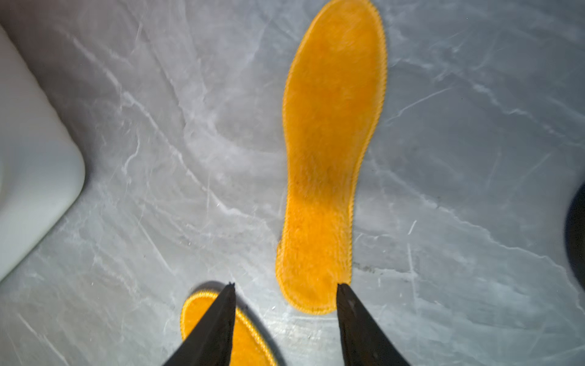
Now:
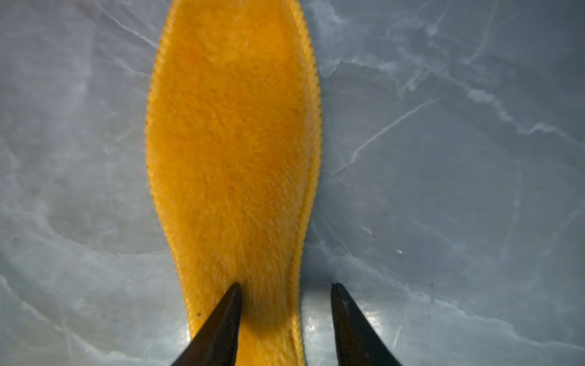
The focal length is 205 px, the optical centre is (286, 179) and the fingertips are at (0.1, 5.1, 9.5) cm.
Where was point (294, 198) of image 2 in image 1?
[364, 126]
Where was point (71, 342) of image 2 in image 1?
[209, 198]
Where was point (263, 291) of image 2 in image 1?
[338, 175]
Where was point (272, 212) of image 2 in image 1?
[351, 131]
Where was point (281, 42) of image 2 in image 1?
[370, 44]
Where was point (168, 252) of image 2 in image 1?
[280, 152]
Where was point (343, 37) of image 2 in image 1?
[403, 47]
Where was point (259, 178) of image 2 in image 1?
[346, 112]
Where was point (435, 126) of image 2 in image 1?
[451, 102]
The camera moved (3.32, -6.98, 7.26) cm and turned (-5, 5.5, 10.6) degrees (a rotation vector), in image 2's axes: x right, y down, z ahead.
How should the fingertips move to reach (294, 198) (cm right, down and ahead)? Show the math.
Same point in image 1: (364, 126)
Lens distortion: small, but non-square pixels can throw off triangulation
Depth ≈ 9.3 cm
Right of the camera = (x - centre x) * depth / focal length = (294 - 286) * 9.3 / 205 = 0.4 cm
Down from the camera = (y - centre y) * depth / focal length = (198 - 179) * 9.3 / 205 = 0.9 cm
From the fingertips = (right, down, depth) - fingertips = (0.4, 0.9, 9.3) - (0.1, 5.1, 9.5) = (0.3, -4.2, -0.2) cm
Is that point where the fingertips would close? no
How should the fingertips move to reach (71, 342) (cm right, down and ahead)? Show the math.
Same point in image 1: (209, 198)
Lens distortion: small
Corrected for the turn = (209, 198) rotated by (5, -5.5, -10.6) degrees = (190, 197)
Disparity in y = 197 - 342 = -145 px
Pixels from centre = 197 - 179 = 18 px
Depth = (focal length * move down - pixels from centre * move ahead) / disparity = (205 * (-6.98) - 18 * 7.26) / (-145) = (-1430.9 - 130.68) / (-145) = -1561.58 / (-145) = 10.8 cm
Right of the camera ≈ -11.3 cm
Down from the camera ≈ 8.0 cm
From the fingertips = (right, down, depth) - fingertips = (-11.3, 8.0, 10.8) - (0.1, 5.1, 9.5) = (-11.4, 2.9, 1.3) cm
Is that point where the fingertips would close? no
